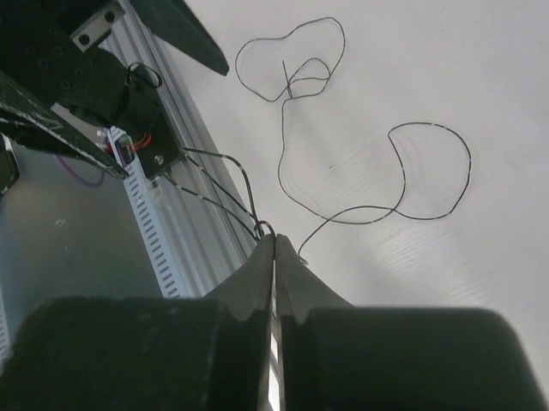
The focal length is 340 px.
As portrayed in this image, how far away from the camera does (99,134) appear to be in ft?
1.85

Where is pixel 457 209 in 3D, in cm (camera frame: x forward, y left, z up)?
(34.3, -18.8, 0.1)

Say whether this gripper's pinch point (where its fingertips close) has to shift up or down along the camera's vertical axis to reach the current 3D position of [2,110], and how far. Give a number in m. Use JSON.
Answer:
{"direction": "up", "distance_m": 0.063}

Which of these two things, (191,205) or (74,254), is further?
(74,254)

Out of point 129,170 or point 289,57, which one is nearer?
point 289,57

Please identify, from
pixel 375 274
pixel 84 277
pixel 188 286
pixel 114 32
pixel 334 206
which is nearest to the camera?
pixel 375 274

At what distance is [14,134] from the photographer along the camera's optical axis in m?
0.17

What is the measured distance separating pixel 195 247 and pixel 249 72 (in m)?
0.26

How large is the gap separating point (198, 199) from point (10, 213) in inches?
16.91

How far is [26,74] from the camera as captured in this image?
0.17 meters

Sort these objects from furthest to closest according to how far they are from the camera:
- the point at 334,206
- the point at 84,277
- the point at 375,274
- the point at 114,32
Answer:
1. the point at 114,32
2. the point at 84,277
3. the point at 334,206
4. the point at 375,274

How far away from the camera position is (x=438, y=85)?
0.37 m

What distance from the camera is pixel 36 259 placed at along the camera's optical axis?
57.8cm

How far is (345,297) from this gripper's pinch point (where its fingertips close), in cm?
24.6

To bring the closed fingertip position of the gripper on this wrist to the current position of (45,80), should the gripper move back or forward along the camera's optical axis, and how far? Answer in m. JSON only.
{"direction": "forward", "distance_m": 0.022}

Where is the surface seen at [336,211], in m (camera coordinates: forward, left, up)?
(0.390, -0.071, -0.002)

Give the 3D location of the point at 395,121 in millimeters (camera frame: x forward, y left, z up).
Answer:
(384, -137, 102)

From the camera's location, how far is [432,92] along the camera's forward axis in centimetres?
37.3

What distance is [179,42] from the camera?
182 millimetres

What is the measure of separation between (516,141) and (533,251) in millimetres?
110

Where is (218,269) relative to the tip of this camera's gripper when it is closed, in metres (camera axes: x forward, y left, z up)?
(0.285, 0.073, -0.059)

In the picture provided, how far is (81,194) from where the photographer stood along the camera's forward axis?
0.56 m

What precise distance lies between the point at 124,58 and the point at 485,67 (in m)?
0.55

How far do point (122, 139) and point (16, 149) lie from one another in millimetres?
289

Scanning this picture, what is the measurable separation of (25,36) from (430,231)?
0.36 m

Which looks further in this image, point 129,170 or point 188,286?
point 129,170

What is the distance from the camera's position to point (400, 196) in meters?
0.37
